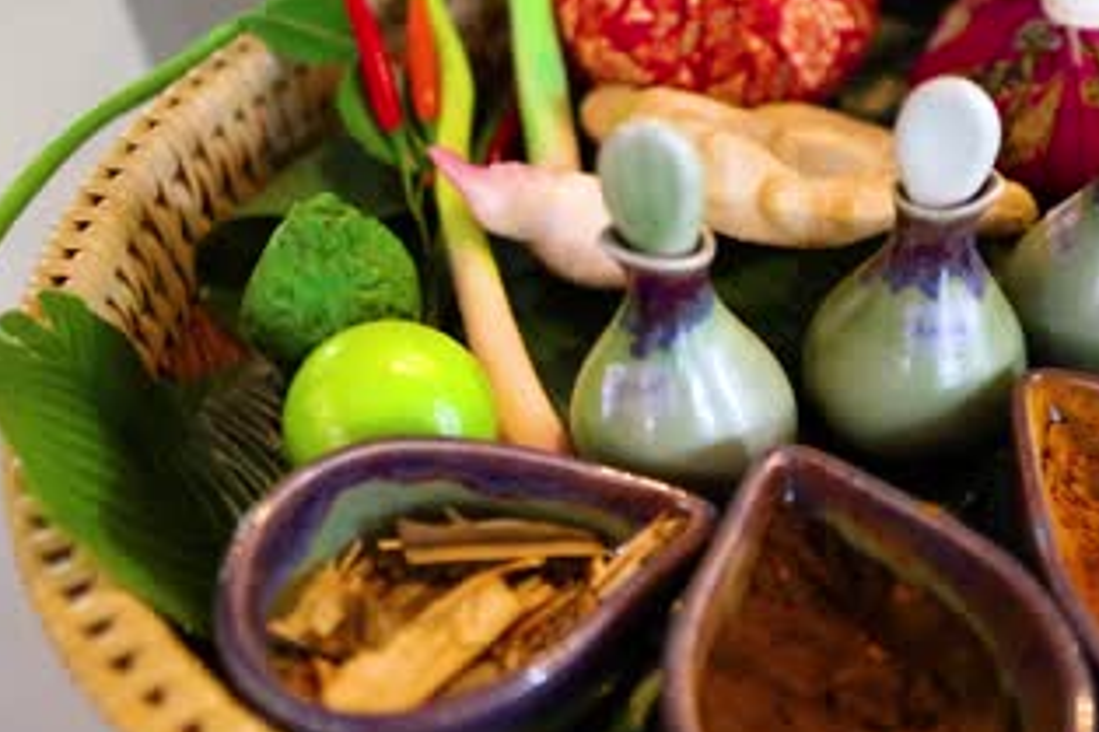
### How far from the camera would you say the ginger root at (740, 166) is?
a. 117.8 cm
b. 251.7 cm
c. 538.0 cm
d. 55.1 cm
d

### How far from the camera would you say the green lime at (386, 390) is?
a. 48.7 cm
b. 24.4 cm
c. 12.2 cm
a

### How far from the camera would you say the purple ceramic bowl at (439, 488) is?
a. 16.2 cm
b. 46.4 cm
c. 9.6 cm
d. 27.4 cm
b

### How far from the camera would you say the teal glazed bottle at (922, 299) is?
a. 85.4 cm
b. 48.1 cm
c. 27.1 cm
b

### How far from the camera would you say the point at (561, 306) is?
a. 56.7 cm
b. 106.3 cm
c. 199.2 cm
a

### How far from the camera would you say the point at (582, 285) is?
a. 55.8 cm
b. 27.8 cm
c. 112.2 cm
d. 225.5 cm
a

